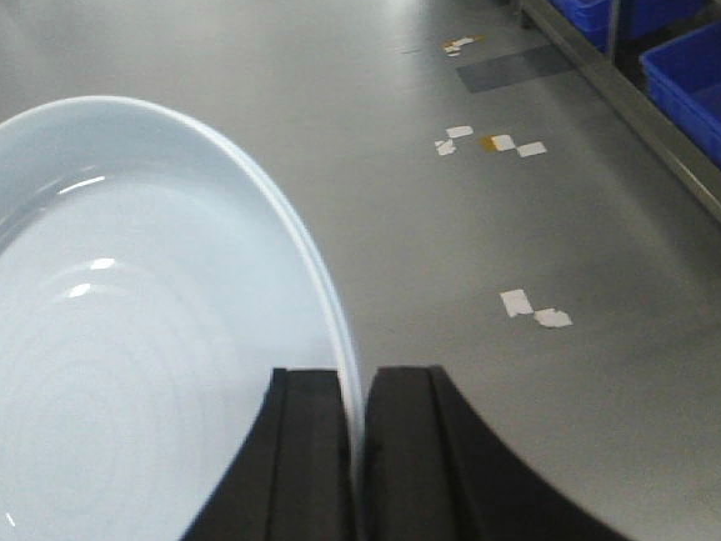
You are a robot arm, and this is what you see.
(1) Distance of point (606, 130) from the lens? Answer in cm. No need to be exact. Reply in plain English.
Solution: By my estimate, point (606, 130) is 164cm from the camera.
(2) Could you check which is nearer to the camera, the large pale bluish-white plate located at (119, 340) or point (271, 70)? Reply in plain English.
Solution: In this photo, of the large pale bluish-white plate located at (119, 340) and point (271, 70), the one closer to the camera is the large pale bluish-white plate located at (119, 340).
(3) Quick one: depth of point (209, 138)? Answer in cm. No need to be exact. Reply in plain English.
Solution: Point (209, 138) appears at a camera distance of 16cm.
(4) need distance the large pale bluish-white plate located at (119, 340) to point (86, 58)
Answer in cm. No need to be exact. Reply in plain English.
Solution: A straight line from the large pale bluish-white plate located at (119, 340) to point (86, 58) would be 270cm long.
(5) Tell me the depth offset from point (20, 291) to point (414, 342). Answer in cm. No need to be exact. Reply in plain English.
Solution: From the camera, point (414, 342) is more distant than point (20, 291) by 110cm.
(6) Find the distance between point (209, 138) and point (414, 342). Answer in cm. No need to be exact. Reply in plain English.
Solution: The real-world distance between point (209, 138) and point (414, 342) is approximately 116cm.
